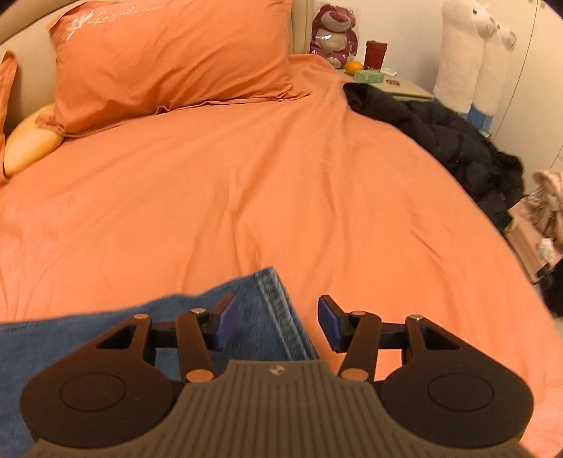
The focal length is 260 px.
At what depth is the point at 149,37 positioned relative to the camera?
14.56 inches

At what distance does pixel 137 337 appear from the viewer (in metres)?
0.07

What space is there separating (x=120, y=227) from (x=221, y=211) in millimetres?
131

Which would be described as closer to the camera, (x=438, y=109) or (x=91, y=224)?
(x=91, y=224)

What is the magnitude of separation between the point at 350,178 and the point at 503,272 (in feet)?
0.90

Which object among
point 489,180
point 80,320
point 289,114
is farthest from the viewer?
point 489,180

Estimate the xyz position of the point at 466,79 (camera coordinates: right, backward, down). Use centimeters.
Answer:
(66.0, -63.7, -57.4)

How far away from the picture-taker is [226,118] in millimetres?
450

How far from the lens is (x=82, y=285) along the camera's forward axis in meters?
0.23

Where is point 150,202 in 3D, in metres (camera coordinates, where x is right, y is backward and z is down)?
(-0.172, -0.306, -0.047)

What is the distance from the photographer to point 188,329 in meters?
0.08

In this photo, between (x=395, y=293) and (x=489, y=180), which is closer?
(x=395, y=293)

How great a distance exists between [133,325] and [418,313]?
25.6 cm

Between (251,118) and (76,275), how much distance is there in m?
0.39

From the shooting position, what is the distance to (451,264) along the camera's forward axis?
0.919 ft

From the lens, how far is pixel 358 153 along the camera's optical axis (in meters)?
0.40

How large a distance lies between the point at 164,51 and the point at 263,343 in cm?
55.2

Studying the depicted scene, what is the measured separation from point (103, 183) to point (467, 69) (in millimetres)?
1097

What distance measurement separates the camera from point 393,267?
27.2 centimetres

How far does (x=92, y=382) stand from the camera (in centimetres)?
4.5

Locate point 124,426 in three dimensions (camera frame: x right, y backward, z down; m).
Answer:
(-0.032, -0.036, 0.038)

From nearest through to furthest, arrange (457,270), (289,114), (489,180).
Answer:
(457,270)
(289,114)
(489,180)

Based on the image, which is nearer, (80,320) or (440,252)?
(80,320)
